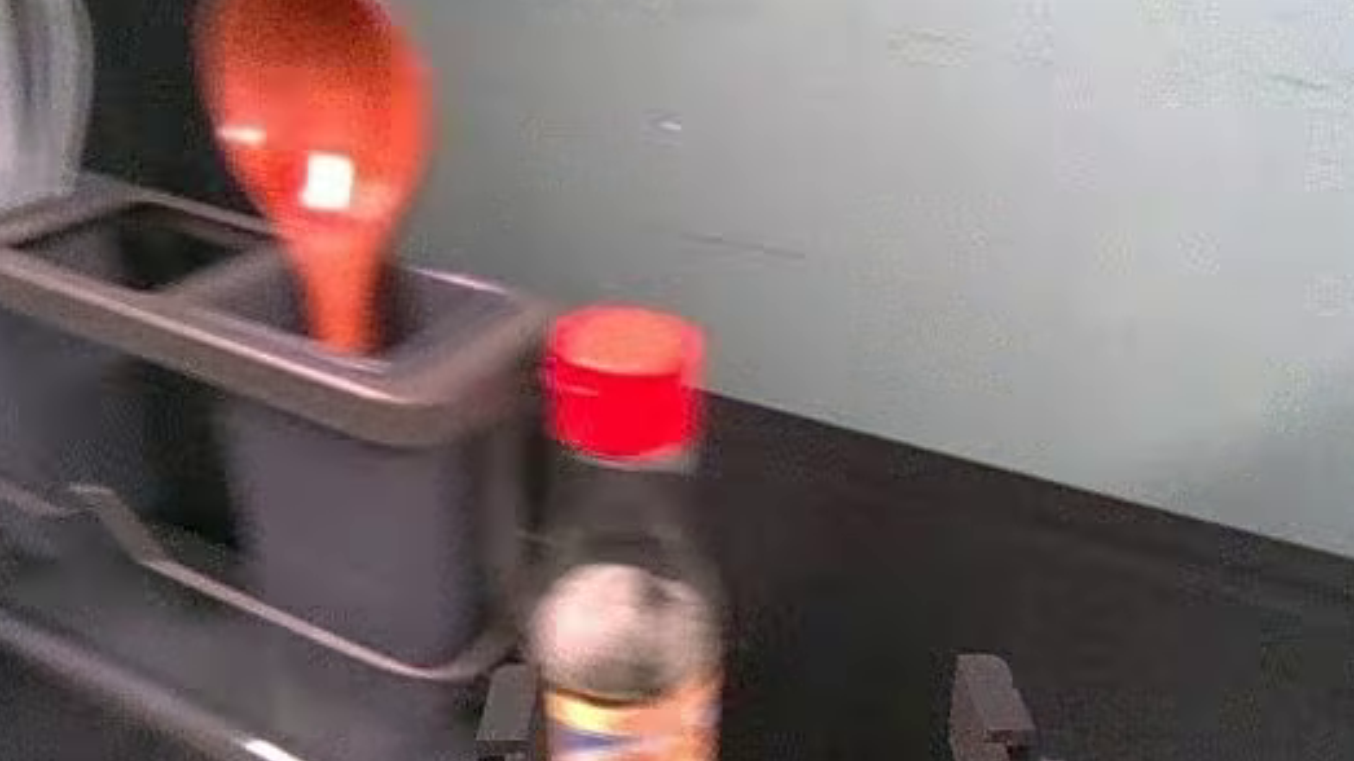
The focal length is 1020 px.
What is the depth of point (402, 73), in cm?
25.6
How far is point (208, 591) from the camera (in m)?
0.278
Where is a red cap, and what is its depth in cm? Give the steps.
Position in the image: (620, 366)
Edges: (623, 306), (623, 456)
Size in pixels = 456 - 306 = 150 px
Actual size ≈ 3.3 cm
Depth = focal length · actual size / size in pixels = 1020 · 3.3 / 150 = 22.4 cm
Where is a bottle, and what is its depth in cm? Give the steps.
Position in the image: (625, 612)
Edges: (534, 601), (718, 601)
Size in pixels = 718 - 534 = 184 px
Actual size ≈ 4.5 cm
Depth = focal length · actual size / size in pixels = 1020 · 4.5 / 184 = 24.9 cm
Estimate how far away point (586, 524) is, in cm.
23.8
